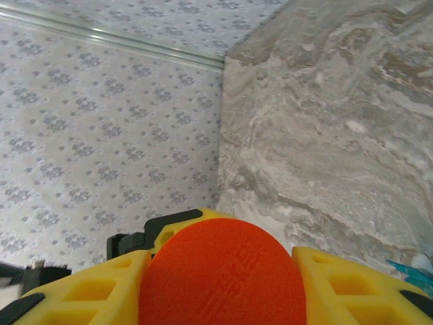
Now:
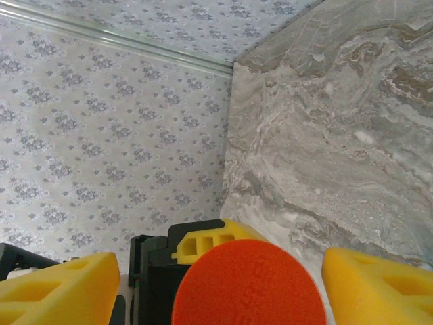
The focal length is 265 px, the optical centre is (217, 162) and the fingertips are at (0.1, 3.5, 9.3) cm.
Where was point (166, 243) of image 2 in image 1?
[143, 239]
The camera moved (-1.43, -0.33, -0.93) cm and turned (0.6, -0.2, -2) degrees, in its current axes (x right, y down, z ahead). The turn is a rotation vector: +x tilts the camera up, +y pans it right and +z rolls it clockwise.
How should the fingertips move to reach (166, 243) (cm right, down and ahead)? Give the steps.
Match in image 1: (143, 239)
Lens distortion: small
With the camera's turn undone = (143, 239) rotated by (-0.6, 0.2, 2) degrees = (141, 239)
Shift in x = 141 - 166 = -25 px
Pixels from centre = 141 - 217 = -76 px
Depth = (focal length * move right - pixels from centre * move ahead) / shift = (265 * (-1.43) - (-76) * (-0.93)) / (-25) = (-378.95 - 70.68) / (-25) = -449.63 / (-25) = 18.0 cm
Right of the camera = (x - centre x) * depth / focal length = (166 - 217) * 18.0 / 265 = -3.5 cm
Down from the camera = (y - centre y) * depth / focal length = (243 - 162) * 18.0 / 265 = 5.5 cm
From the fingertips = (right, down, depth) - fingertips = (-3.5, 5.5, 18.0) - (0.1, 3.5, 9.3) = (-3.6, 2.0, 8.7) cm
Would closing now pinch that exact spot? no
